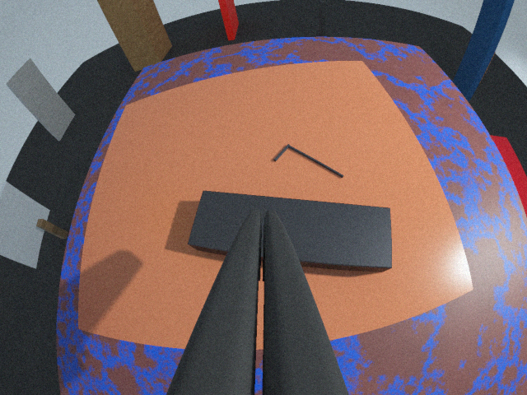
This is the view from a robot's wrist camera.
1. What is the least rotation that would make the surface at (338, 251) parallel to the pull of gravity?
Around 90 deg
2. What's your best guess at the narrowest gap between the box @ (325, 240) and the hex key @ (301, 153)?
Around 3.8 cm
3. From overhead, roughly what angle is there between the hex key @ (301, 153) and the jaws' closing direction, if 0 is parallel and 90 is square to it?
Around 38 deg
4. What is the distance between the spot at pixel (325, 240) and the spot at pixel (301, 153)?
Around 10.1 cm
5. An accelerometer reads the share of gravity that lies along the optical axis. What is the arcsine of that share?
Around 62 deg
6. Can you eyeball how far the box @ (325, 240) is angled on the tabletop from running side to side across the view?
Around 10 deg
